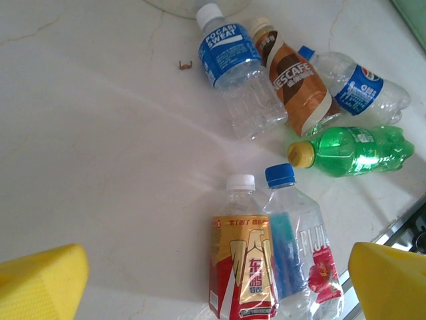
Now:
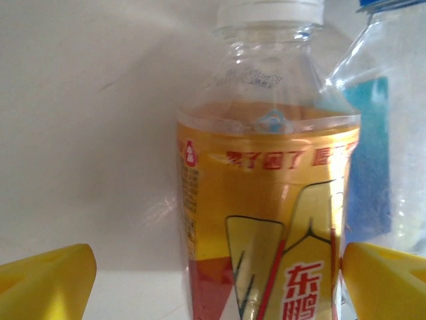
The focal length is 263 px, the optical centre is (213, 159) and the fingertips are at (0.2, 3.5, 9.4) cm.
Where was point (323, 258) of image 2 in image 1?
[261, 257]
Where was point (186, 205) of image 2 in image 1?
[216, 242]
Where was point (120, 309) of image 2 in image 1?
out of view
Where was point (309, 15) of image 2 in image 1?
[251, 188]
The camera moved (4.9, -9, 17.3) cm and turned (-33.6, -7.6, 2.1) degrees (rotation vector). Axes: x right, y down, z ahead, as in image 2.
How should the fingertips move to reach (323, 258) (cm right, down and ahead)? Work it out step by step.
Match in image 1: (261, 257)
Lens distortion: small
Corrected for the turn = (261, 257) rotated by (33.6, 7.6, -2.1) degrees = (297, 95)
Parallax in y = 95 - 258 = -163 px
Pixels from centre = 95 - 159 = -64 px
Depth = (focal length * move down - pixels from centre * move ahead) / parallax = (263 * (-9) - (-64) * 17.3) / (-163) = (-2367 - (-1107.2)) / (-163) = -1259.8 / (-163) = 7.7 cm
Right of the camera = (x - centre x) * depth / focal length = (323 - 213) * 7.7 / 263 = 3.2 cm
Down from the camera = (y - centre y) * depth / focal length = (258 - 159) * 7.7 / 263 = 2.9 cm
From the fingertips = (right, down, depth) - fingertips = (3.2, 2.9, 7.7) - (0.2, 3.5, 9.4) = (3.0, -0.6, -1.7) cm
Between the fingers? maybe
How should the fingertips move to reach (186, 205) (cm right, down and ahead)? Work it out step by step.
Match in image 1: (216, 242)
Lens distortion: small
Corrected for the turn = (216, 242) rotated by (33.6, 7.6, -2.1) degrees = (252, 82)
Parallax in y = 82 - 205 = -123 px
Pixels from centre = 82 - 159 = -77 px
Depth = (focal length * move down - pixels from centre * move ahead) / parallax = (263 * (-9) - (-77) * 17.3) / (-123) = (-2367 - (-1332.1)) / (-123) = -1034.9 / (-123) = 8.4 cm
Right of the camera = (x - centre x) * depth / focal length = (186 - 213) * 8.4 / 263 = -0.9 cm
Down from the camera = (y - centre y) * depth / focal length = (205 - 159) * 8.4 / 263 = 1.5 cm
From the fingertips = (right, down, depth) - fingertips = (-0.9, 1.5, 8.4) - (0.2, 3.5, 9.4) = (-1.1, -2.0, -1.0) cm
Between the fingers? no
